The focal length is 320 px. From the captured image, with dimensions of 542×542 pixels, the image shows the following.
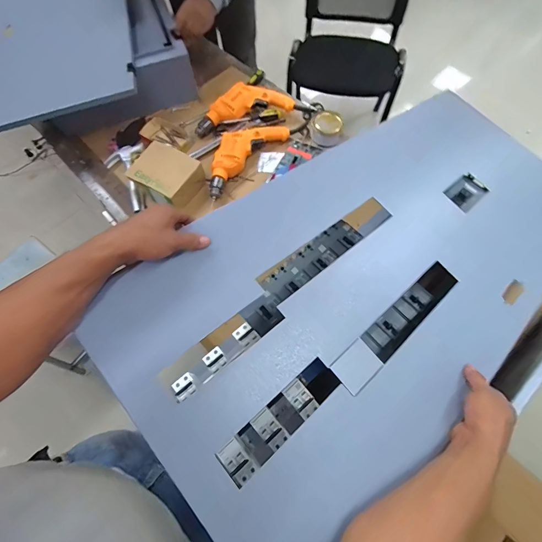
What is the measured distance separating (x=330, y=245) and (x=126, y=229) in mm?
411

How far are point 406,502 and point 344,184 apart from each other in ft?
1.982

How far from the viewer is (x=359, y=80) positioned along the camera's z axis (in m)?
1.634

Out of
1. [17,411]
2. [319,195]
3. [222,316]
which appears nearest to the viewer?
[222,316]

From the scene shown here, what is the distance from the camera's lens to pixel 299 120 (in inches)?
40.10

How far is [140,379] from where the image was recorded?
0.396 metres

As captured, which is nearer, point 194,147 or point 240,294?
point 240,294

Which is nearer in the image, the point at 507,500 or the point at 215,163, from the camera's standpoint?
the point at 215,163

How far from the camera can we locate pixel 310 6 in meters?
1.570

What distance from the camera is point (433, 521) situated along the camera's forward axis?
1.091ft

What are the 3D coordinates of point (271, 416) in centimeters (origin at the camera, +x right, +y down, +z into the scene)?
(0.0, 24.5, 53.4)

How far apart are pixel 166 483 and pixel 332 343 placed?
0.399 metres

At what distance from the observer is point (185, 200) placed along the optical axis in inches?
35.52

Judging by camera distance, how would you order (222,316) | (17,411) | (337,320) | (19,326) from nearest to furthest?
(19,326) < (222,316) < (337,320) < (17,411)

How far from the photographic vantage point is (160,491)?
1.799ft

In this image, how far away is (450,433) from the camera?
0.433 meters

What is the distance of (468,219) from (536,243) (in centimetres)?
13.1

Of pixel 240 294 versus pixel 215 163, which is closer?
pixel 240 294

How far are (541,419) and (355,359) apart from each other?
5.424 ft

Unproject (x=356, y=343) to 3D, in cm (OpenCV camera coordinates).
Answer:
(12.6, 10.8, 47.1)

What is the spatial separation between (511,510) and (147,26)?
7.264ft

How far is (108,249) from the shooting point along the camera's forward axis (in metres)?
0.377

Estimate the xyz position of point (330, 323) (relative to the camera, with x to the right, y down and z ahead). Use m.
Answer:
(0.089, 0.079, 0.478)
